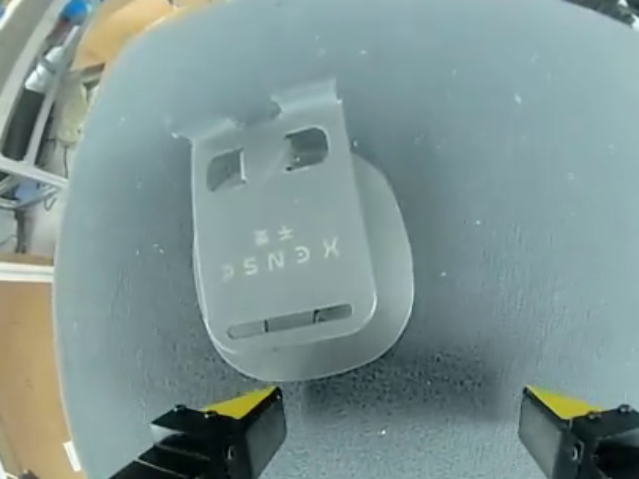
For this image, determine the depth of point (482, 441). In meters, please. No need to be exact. ~0.10 meters
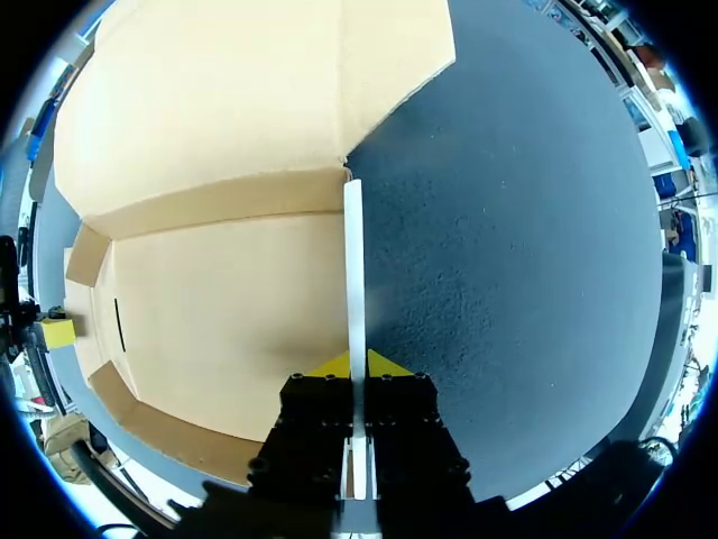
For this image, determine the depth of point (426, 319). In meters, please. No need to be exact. ~0.11 meters
